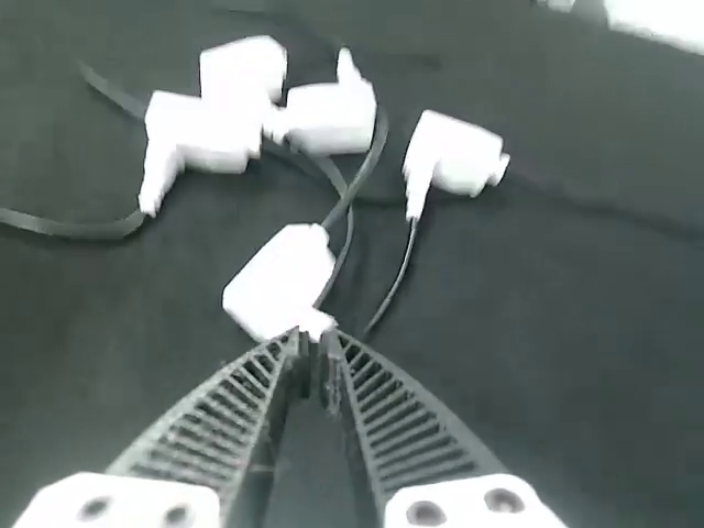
Q: Range to the single plug at (453, 157) (centimetres)? Round it. Leave out the unit.
A: 27
Q: Of the two, the spot at (600, 371) and the spot at (218, 480), which is closest to the camera?
A: spot at (218, 480)
Q: What distance separates the spot at (472, 244) from the camera (centimetres)? Round it. Leave out the unit.
A: 27
Q: Please estimate how far the single plug at (453, 157) lies from the dark worktop at (572, 331). In centimetres, please. Round it. Leave out the unit.
A: 11
Q: How far off is the dark worktop at (572, 331) from whoever took this picture (centimetres)? Round it. Leave out the unit.
A: 25
Q: Depth reading at the spot at (343, 108) (centimetres)? Round it. Leave out the unit.
A: 28
